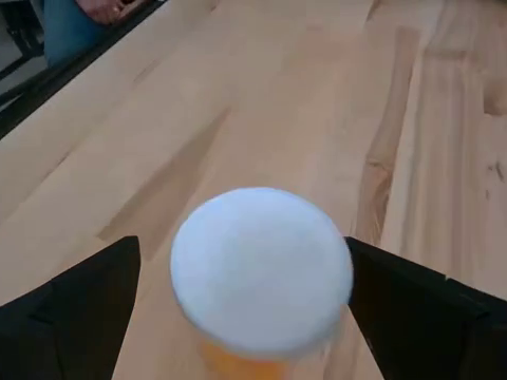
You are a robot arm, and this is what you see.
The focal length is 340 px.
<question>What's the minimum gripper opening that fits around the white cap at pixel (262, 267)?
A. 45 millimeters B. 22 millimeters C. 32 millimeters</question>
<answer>A</answer>
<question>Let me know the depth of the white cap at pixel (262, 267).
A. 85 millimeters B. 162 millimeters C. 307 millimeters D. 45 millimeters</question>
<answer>A</answer>
